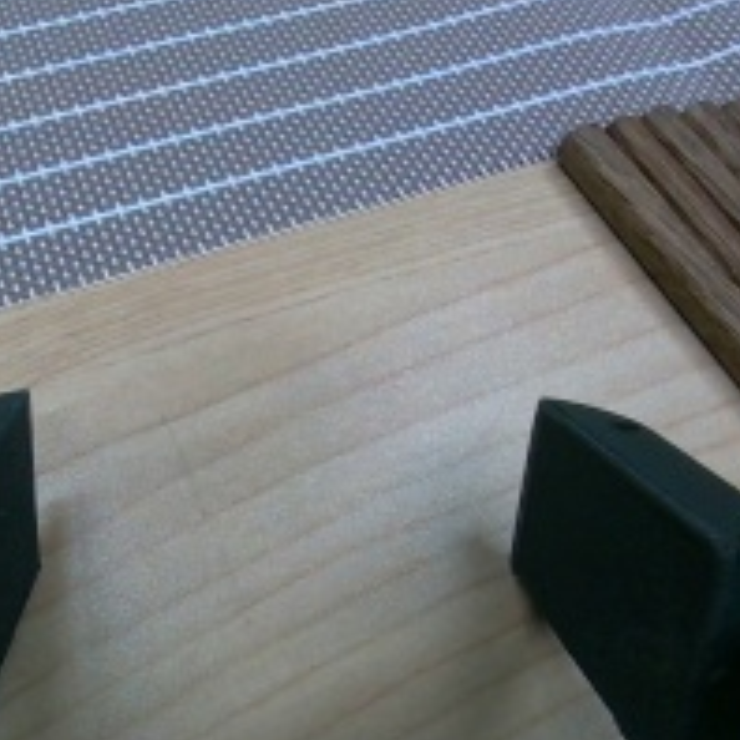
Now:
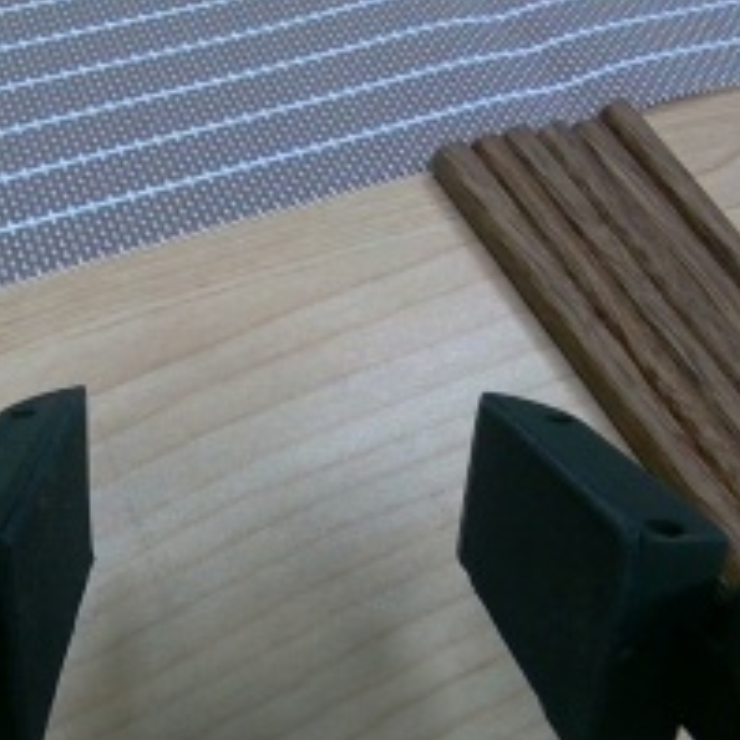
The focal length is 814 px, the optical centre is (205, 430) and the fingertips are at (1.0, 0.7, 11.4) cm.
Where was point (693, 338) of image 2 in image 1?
out of view
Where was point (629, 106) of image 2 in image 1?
out of view
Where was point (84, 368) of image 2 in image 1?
[162, 386]
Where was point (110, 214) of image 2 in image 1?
[187, 208]
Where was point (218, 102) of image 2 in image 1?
[305, 81]
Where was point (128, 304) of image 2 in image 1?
[213, 312]
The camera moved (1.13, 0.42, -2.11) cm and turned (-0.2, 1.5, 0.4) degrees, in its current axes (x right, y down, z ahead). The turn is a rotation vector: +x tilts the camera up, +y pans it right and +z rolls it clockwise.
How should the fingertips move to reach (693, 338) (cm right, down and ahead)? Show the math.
Match in image 1: out of view, so can't triangulate
Depth by eye ≈ 14.0 cm
Right of the camera = (x - centre x) · depth / focal length = (693 - 205) · 14.0 / 814 = 8.4 cm
Down from the camera = (y - centre y) · depth / focal length = (338 - 430) · 14.0 / 814 = -1.6 cm
Offset = (right, down, depth) - fingertips = (8.4, -1.6, 14.0) - (1.0, 0.7, 11.4) = (7.4, -2.3, 2.6) cm
Would the fingertips close on that exact spot? no
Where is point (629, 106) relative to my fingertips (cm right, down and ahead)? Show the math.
Match in image 1: out of view, so can't triangulate
Depth by eye ≈ 16.5 cm
Right of the camera = (x - centre x) · depth / focal length = (629 - 205) · 16.5 / 814 = 8.6 cm
Down from the camera = (y - centre y) · depth / focal length = (106 - 430) · 16.5 / 814 = -6.6 cm
Offset = (right, down, depth) - fingertips = (8.6, -6.6, 16.5) - (1.0, 0.7, 11.4) = (7.6, -7.3, 5.1) cm
Would the fingertips close on that exact spot? no
